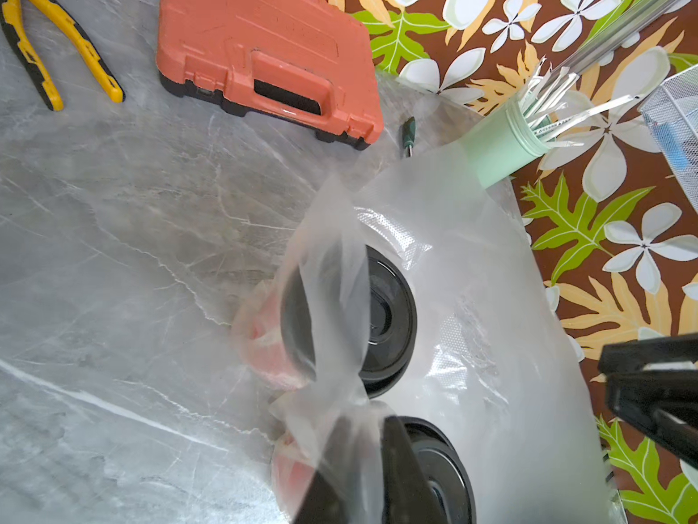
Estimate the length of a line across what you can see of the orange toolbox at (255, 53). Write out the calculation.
Actual span ≈ 26.3 cm
Endpoints: (159, 30), (376, 82)
Apparent span = √((376 - 159)² + (82 - 30)²) = 223 px
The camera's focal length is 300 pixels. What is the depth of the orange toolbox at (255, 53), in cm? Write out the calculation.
Depth = focal length × actual span / apparent span = 300 × 26.3 / 223 = 35.4 cm
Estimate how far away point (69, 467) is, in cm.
21.5
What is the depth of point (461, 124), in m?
0.667
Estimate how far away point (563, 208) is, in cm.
68.3
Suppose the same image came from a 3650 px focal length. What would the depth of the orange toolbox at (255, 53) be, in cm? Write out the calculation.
Depth = focal length × actual span / apparent span = 3650 × 26.3 / 223 = 430.5 cm
